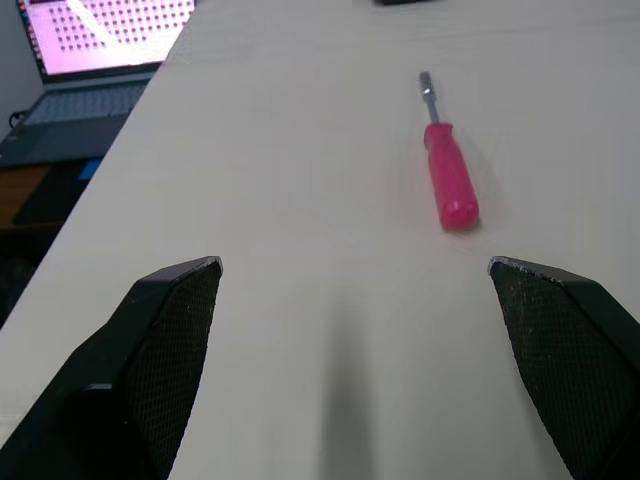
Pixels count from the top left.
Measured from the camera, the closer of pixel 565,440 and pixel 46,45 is pixel 565,440.
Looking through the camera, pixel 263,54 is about 15.5 inches away.
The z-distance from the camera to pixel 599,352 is 2.5 inches.
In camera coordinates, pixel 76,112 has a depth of 32.4 inches.
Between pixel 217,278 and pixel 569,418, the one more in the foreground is pixel 569,418.
